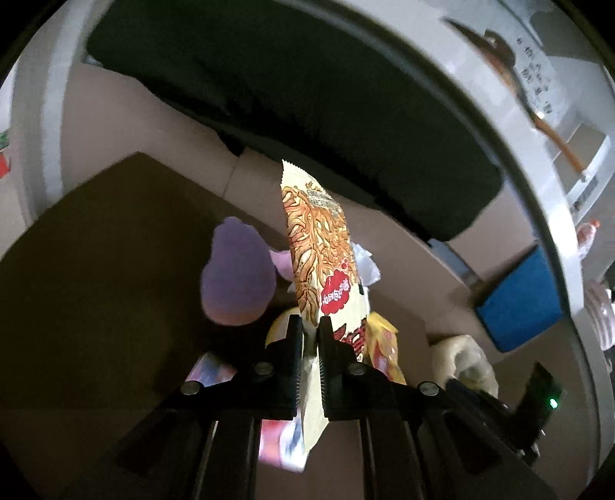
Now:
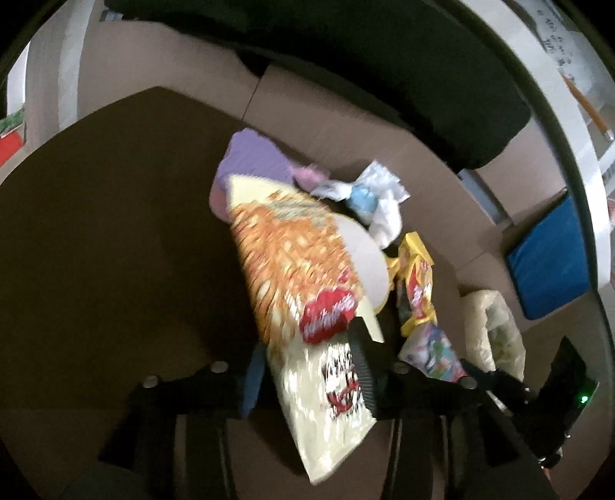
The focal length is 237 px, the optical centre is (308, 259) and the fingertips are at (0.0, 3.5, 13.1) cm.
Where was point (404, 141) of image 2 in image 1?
[376, 222]
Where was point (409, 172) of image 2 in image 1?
[381, 248]
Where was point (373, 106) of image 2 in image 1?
[348, 192]
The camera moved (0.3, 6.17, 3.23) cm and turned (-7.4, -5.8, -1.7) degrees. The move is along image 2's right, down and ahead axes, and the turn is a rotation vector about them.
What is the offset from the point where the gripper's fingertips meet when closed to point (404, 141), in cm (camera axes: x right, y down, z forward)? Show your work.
In image 1: (376, 222)
Lens distortion: too large to triangulate
Depth ≈ 25.3 cm
Right of the camera ≈ 12.1 cm
Down from the camera ≈ -14.8 cm
Offset = (right, down, depth) − fingertips = (12.1, -14.8, 25.3) − (0.0, 3.5, 13.1) = (12.1, -18.3, 12.2) cm
Would closing now pinch that exact spot? no
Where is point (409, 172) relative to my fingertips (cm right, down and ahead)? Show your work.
In image 1: (381, 248)
Lens distortion: too large to triangulate
Depth ≈ 28.1 cm
Right of the camera ≈ 13.6 cm
Down from the camera ≈ -11.6 cm
Offset = (right, down, depth) − fingertips = (13.6, -11.6, 28.1) − (0.0, 3.5, 13.1) = (13.6, -15.1, 15.0) cm
Would closing now pinch that exact spot? no
